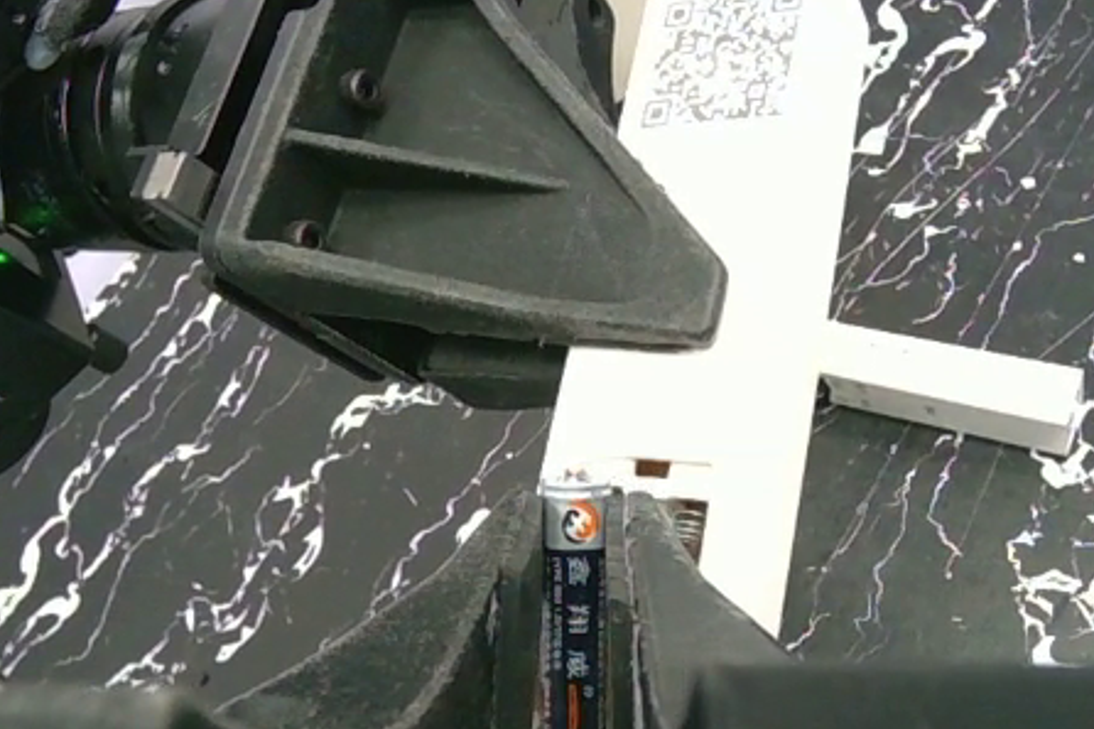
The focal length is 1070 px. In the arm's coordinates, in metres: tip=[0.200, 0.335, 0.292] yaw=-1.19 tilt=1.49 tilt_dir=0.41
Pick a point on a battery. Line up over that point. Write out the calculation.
Battery: pixel (570, 501)
Going straight down, the gripper lands at: (571, 517)
Offset right in the picture ~ 0.004 m
Offset up in the picture ~ -0.003 m
Picture right, in the arm's axes = (cos(yaw), sin(yaw)) = (cos(-1.19), sin(-1.19)) = (0.372, -0.928)
Picture up, in the arm's axes = (-sin(yaw), cos(yaw)) = (0.928, 0.372)
Move = offset right * picture right + offset up * picture up = 0.004 * (0.372, -0.928) + (-0.003) * (0.928, 0.372) = (-0.001, -0.005) m
New position = tip + move = (0.200, 0.335) + (-0.001, -0.005) = (0.199, 0.330) m
Length of the move = sqrt((-0.001)**2 + (-0.005)**2) = 0.005 m
Lined up before moving (within 0.02 m)? 0.005 < 0.02, so yes
